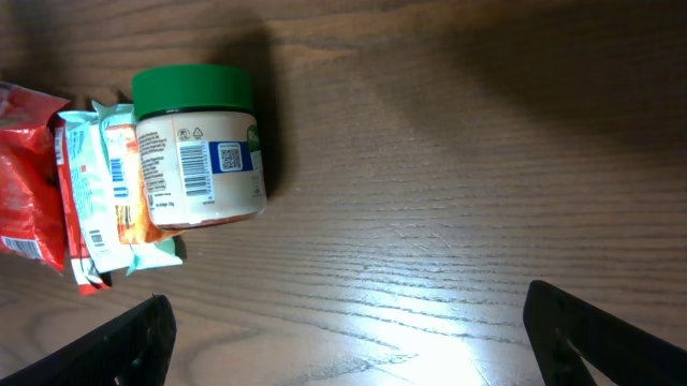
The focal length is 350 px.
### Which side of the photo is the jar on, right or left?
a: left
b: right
a

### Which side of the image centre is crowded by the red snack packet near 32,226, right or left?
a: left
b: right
a

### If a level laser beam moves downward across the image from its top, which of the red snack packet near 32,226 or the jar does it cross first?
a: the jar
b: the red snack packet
a

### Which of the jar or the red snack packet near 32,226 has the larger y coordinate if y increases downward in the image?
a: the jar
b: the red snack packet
b

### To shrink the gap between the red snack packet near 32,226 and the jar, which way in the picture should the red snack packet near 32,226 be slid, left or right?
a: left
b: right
b

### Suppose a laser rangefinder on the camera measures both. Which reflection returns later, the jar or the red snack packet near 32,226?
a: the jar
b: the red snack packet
b

